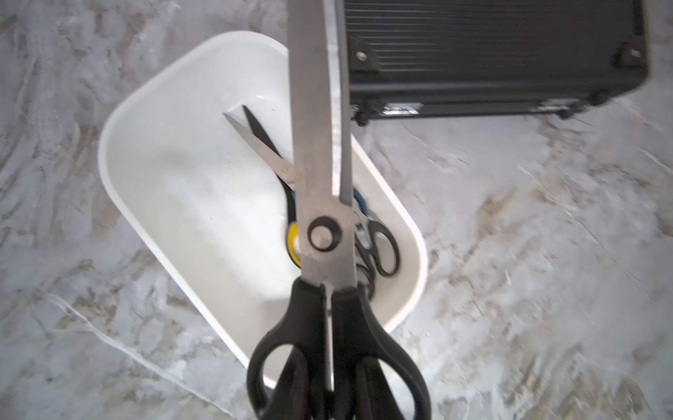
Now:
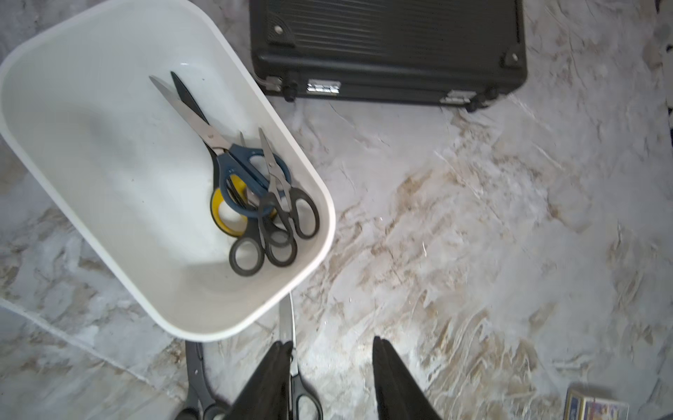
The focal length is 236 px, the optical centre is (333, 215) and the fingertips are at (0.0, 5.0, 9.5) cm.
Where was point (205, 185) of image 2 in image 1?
[278, 219]
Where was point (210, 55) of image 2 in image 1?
[281, 84]
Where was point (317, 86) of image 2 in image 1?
[395, 108]
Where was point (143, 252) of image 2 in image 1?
[226, 292]
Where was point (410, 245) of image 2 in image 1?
[492, 273]
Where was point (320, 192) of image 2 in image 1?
[405, 226]
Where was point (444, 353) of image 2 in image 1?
[531, 391]
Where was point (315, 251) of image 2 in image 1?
[403, 293]
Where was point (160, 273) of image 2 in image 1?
[239, 310]
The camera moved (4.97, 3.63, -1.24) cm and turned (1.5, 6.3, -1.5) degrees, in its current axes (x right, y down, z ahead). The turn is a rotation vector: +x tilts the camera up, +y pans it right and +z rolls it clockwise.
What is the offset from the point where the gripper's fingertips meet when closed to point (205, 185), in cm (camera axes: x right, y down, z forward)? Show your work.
In image 1: (278, 219)
Lens distortion: small
Corrected for the turn = (278, 219) rotated by (-1.5, -6.3, 1.5) degrees = (250, 224)
Shift in x = 250 - 205 = 45 px
Pixels from centre = 250 - 333 = -83 px
Depth = (focal length × move right - pixels from centre × move ahead) / shift = (236 × 4.97 - (-83) × (-1.24)) / 45 = (1172.92 - 102.92) / 45 = 1070 / 45 = 23.8 cm
Right of the camera = (x - centre x) × depth / focal length = (205 - 333) × 23.8 / 236 = -12.9 cm
Down from the camera = (y - centre y) × depth / focal length = (185 - 215) × 23.8 / 236 = -3.0 cm
Offset = (right, down, depth) - fingertips = (-12.9, -3.0, 23.8) - (0.0, 5.0, 9.5) = (-12.9, -8.0, 14.3) cm
Between the fingers? no
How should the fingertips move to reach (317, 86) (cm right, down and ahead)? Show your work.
In image 1: (395, 108)
Lens distortion: small
Corrected for the turn = (395, 108) rotated by (-1.5, -6.3, 1.5) degrees = (370, 119)
Shift in x = 370 - 317 = 53 px
Pixels from centre = 370 - 333 = 37 px
Depth = (focal length × move right - pixels from centre × move ahead) / shift = (236 × 4.97 - 37 × (-1.24)) / 53 = (1172.92 - (-45.88)) / 53 = 1218.8 / 53 = 23.0 cm
Right of the camera ≈ -1.5 cm
Down from the camera ≈ -11.8 cm
Offset = (right, down, depth) - fingertips = (-1.5, -11.8, 23.0) - (0.0, 5.0, 9.5) = (-1.5, -16.8, 13.5) cm
Between the fingers? no
